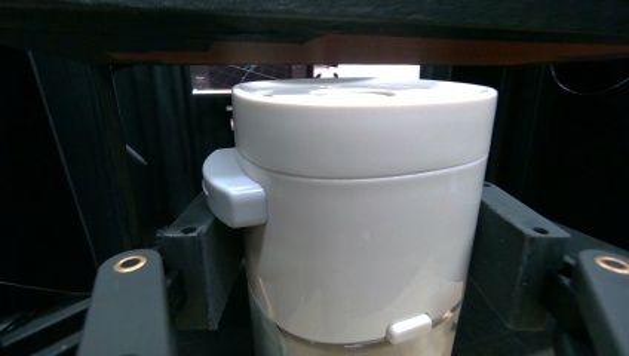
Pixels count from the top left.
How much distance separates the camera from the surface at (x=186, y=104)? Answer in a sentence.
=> The scene depth at the surface at (x=186, y=104) is 1.75 m.
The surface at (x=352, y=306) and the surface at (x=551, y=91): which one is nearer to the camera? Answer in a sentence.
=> Measured from the camera, the closer of the surface at (x=352, y=306) and the surface at (x=551, y=91) is the surface at (x=352, y=306).
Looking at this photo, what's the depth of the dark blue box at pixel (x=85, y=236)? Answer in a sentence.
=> I can't tell, because I don't see any dark blue box.
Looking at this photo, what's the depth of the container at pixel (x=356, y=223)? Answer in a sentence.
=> In camera coordinates, the container at pixel (x=356, y=223) has a depth of 0.07 m.
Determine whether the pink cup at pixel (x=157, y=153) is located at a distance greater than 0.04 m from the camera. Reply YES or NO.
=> I can't find the pink cup in this picture.
